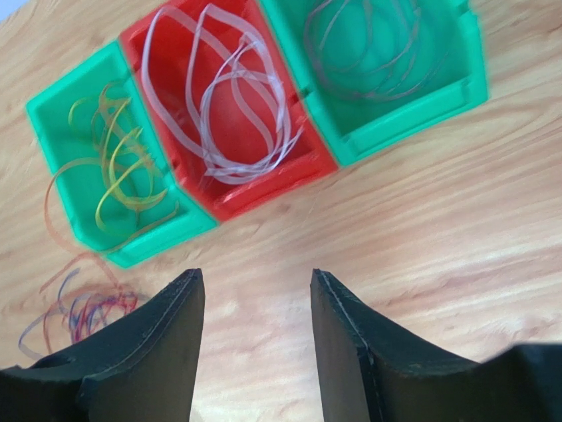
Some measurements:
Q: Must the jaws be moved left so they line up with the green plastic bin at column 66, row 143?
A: yep
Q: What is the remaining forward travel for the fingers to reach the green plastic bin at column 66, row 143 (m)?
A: About 0.250 m.
